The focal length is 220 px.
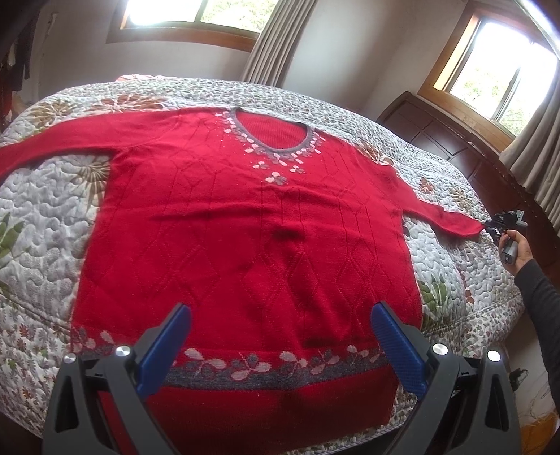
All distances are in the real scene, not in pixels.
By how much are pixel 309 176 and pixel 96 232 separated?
0.960 ft

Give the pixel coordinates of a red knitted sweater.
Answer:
[246,239]

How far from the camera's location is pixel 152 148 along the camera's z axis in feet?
0.874

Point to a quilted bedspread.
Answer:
(40, 225)

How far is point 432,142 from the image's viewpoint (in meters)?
1.192

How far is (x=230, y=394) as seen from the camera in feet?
0.449

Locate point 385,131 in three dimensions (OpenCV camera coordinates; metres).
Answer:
(0.357, -0.332, 0.643)

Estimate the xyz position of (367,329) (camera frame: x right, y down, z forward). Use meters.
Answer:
(0.094, 0.109, 0.207)

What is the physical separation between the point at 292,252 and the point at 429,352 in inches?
6.86

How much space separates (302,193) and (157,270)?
0.662ft

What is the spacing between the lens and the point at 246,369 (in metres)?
0.153

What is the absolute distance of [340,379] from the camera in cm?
17.6

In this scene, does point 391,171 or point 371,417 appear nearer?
point 371,417

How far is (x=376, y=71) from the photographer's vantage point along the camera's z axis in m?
1.736

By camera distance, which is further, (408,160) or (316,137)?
(408,160)

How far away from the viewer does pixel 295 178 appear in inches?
12.28

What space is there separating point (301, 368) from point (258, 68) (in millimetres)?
2008

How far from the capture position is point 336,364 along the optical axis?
181 millimetres

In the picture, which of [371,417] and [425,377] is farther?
[371,417]

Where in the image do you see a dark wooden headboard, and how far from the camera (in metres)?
(444, 135), 1.116 metres
